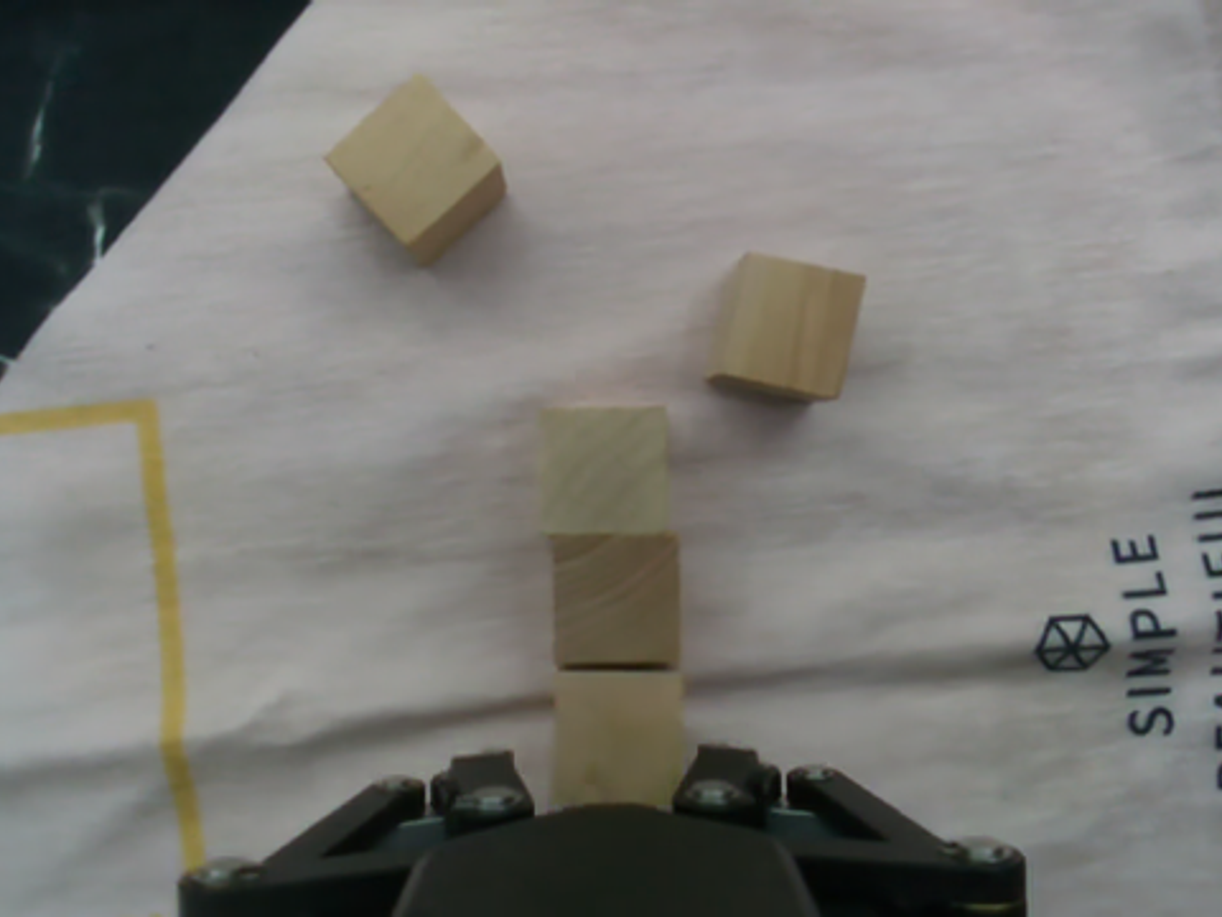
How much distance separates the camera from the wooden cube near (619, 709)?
Approx. 26.7 cm

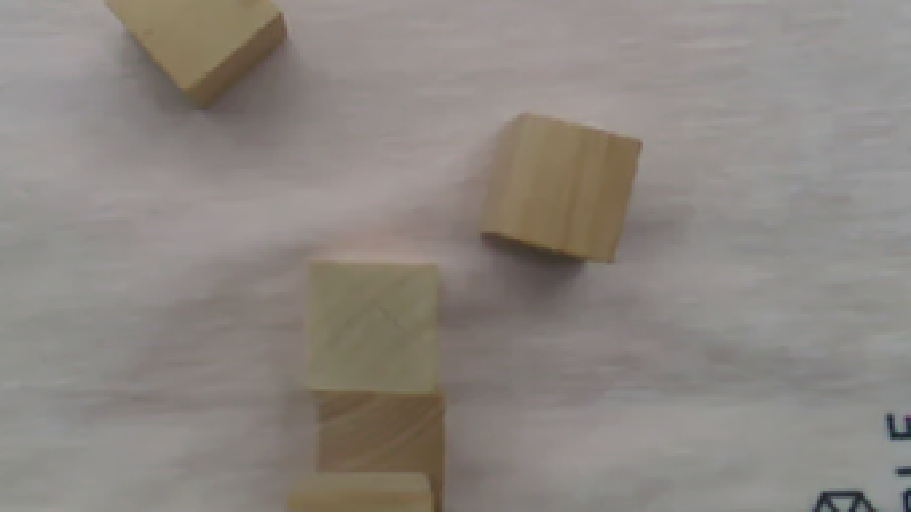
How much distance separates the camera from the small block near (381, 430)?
Approx. 27.9 cm

